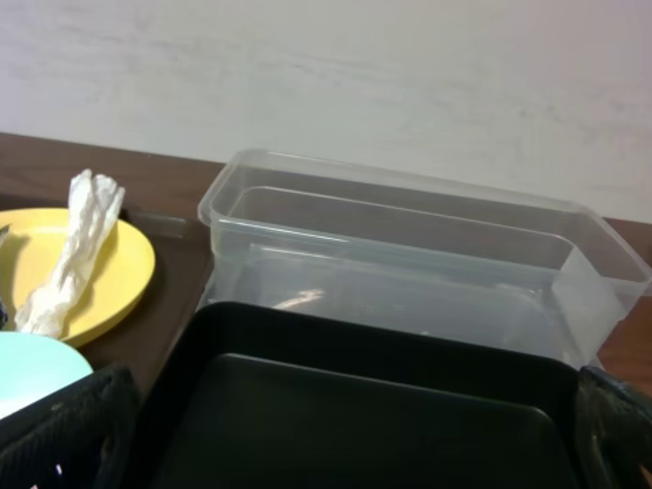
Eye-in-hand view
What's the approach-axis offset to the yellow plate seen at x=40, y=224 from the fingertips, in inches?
Along the gripper's pointing direction, the yellow plate seen at x=40, y=224 lies ahead of the fingertips by 11.2 inches.
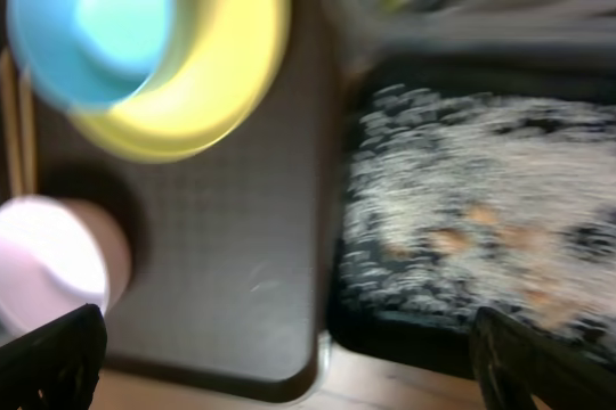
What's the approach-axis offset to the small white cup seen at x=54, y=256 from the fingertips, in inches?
Along the gripper's pointing direction, the small white cup seen at x=54, y=256 lies ahead of the fingertips by 8.3 inches.
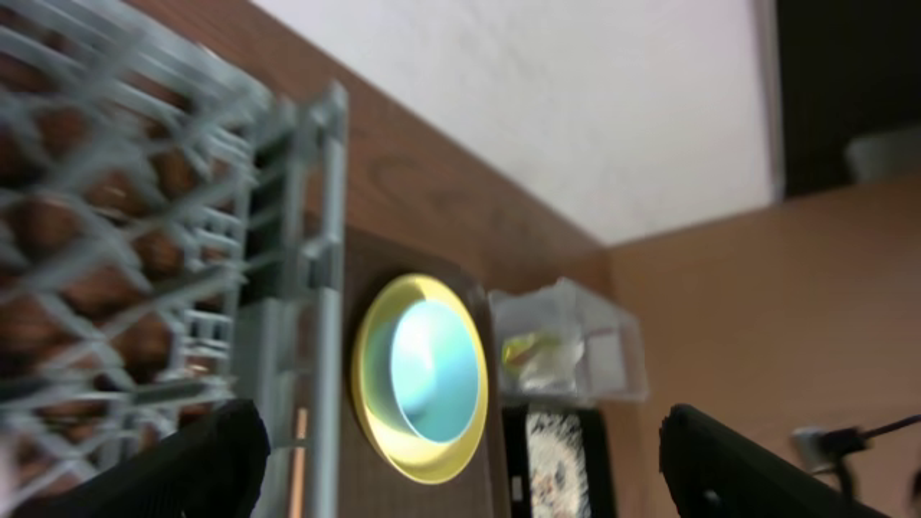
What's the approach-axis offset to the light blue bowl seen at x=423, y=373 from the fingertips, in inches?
Along the gripper's pointing direction, the light blue bowl seen at x=423, y=373 lies ahead of the fingertips by 11.2 inches.
